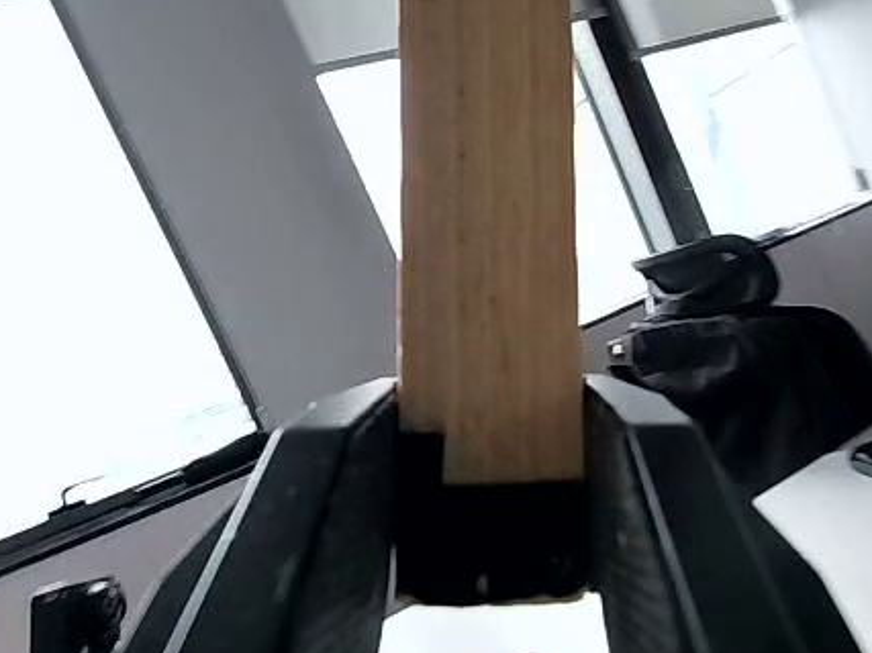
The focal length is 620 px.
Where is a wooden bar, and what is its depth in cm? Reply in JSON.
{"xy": [491, 288], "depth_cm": 9.1}
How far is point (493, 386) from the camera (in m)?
0.089
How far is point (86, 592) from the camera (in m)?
0.281
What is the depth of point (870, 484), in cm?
76.0
